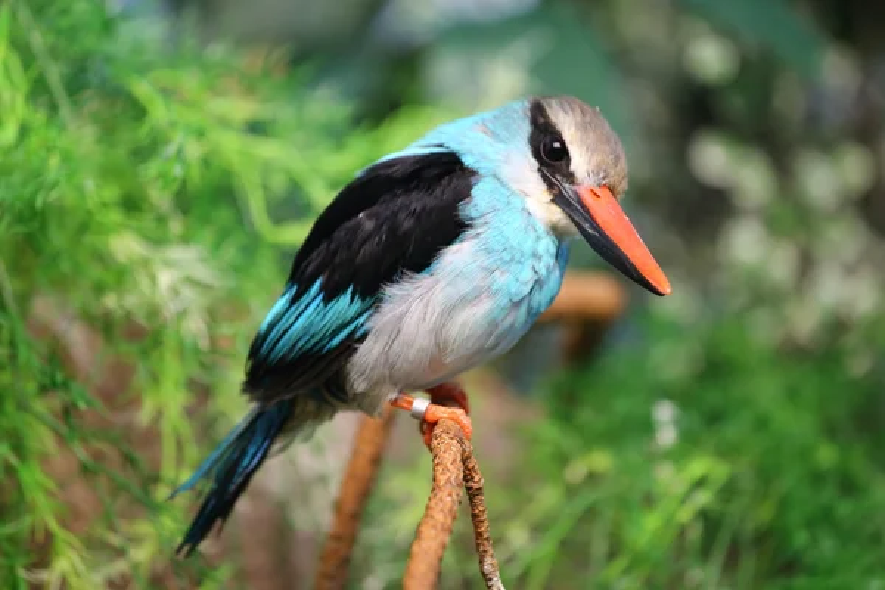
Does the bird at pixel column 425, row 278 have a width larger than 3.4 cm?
yes
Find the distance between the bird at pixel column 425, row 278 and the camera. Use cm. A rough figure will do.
44 cm
